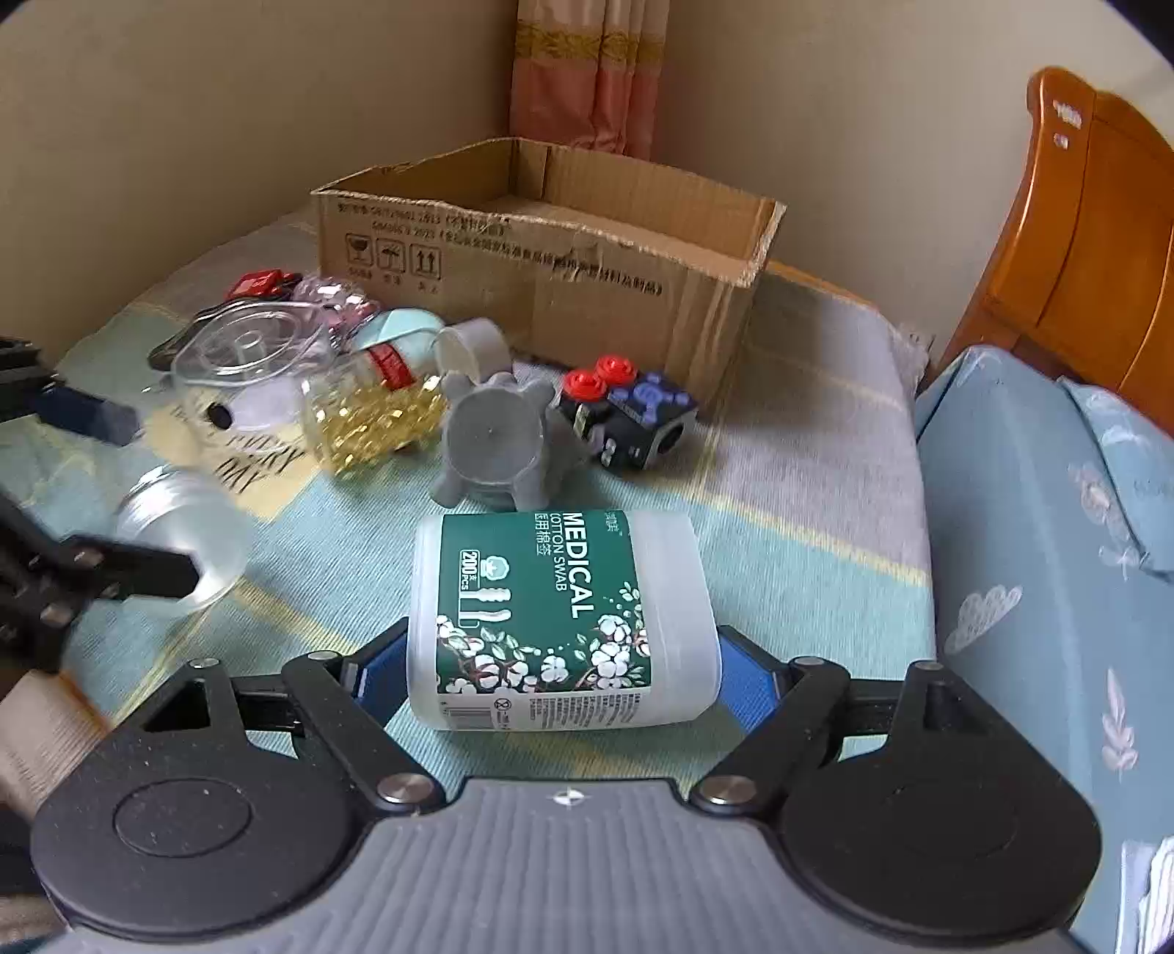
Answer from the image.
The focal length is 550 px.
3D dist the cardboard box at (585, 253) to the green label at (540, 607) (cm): 17.5
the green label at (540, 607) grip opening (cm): 4.9
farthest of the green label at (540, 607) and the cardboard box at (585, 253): cardboard box
